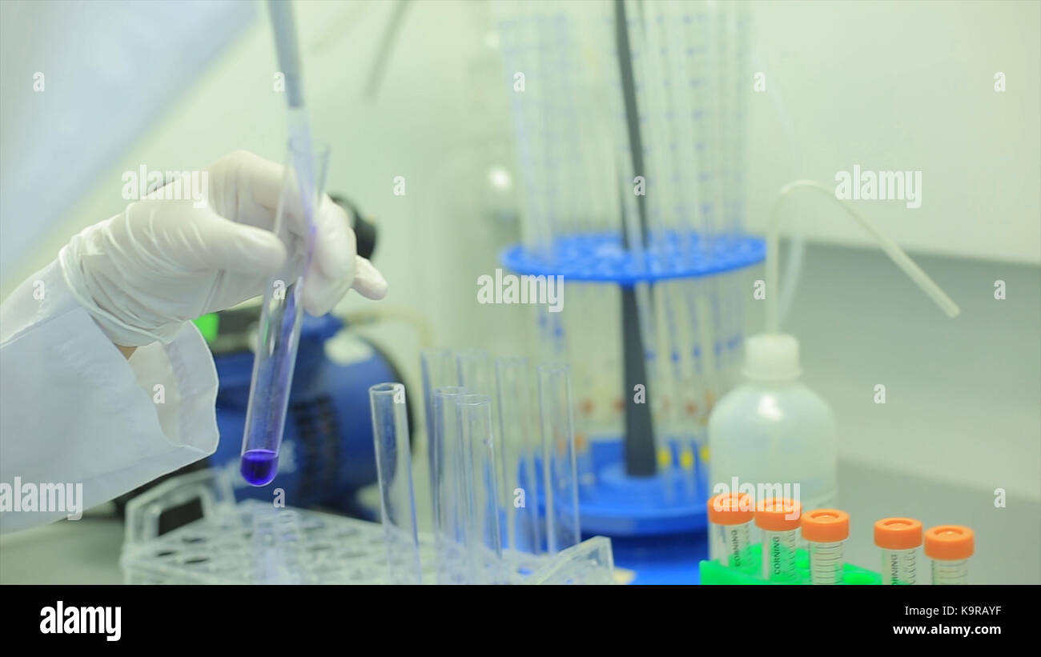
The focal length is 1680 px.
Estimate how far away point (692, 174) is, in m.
0.91
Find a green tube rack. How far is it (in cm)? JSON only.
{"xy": [756, 576], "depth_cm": 75.1}
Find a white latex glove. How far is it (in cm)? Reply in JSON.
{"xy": [205, 254], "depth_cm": 67.7}
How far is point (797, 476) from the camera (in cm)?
83.5
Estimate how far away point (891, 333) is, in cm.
98.9
